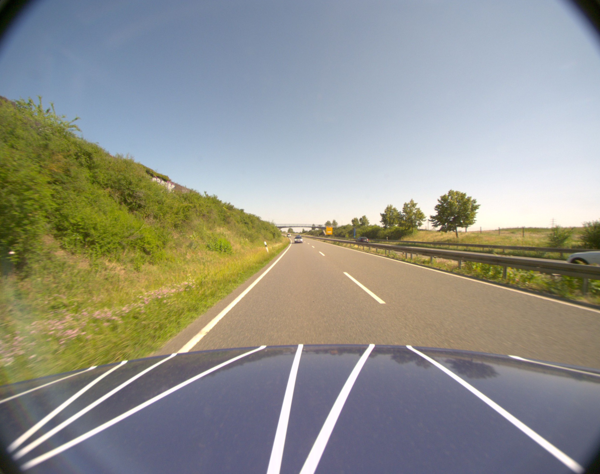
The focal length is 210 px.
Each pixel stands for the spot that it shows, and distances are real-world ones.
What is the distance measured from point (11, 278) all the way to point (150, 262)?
13.7 feet

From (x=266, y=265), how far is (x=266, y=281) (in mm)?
4247

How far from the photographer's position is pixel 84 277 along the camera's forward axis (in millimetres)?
6456

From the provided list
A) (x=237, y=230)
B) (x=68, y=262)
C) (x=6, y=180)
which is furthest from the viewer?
(x=237, y=230)

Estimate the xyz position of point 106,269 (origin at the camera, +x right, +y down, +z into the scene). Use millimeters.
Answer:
(-6722, 1043, 7270)

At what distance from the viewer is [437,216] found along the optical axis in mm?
30641

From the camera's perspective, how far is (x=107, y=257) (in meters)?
7.67

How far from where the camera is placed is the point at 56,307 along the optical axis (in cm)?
510

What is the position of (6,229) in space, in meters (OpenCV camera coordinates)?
(-6.78, -0.21, 4.85)

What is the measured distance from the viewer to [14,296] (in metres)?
4.68

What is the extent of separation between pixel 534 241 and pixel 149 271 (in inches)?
1328

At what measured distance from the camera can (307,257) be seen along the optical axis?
54.5 feet

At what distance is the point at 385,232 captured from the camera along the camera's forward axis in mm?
54178

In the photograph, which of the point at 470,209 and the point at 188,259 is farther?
the point at 470,209

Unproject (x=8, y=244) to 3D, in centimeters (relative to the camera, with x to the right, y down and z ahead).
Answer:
(-687, 11, 495)

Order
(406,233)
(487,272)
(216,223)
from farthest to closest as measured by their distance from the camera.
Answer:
(406,233), (216,223), (487,272)

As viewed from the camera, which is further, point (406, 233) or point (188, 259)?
point (406, 233)

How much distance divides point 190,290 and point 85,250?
530cm

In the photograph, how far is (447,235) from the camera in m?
35.8

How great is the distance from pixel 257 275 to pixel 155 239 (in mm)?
5434

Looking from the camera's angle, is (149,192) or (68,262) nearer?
(68,262)

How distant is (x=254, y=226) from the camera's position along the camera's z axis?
47252 millimetres

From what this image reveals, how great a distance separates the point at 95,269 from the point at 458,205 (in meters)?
38.9
